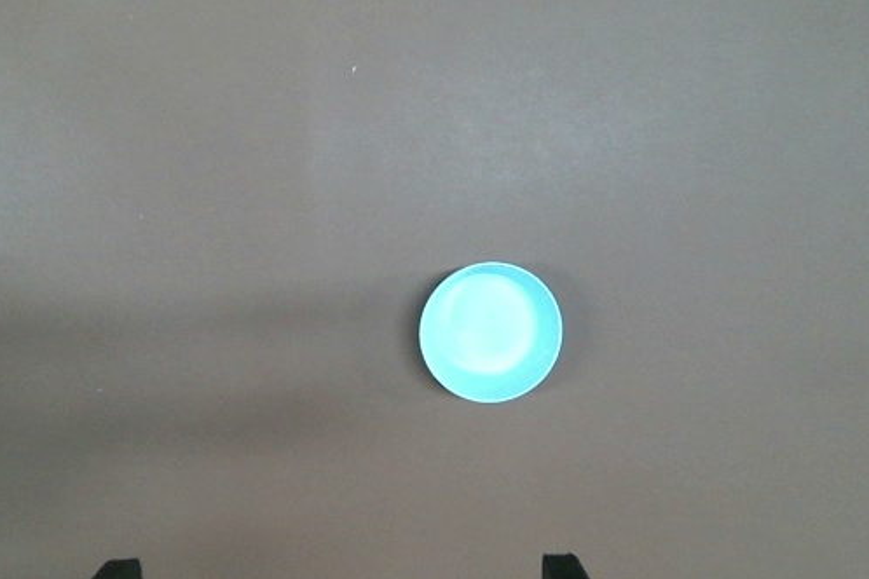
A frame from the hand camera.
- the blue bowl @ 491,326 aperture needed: 12 centimeters
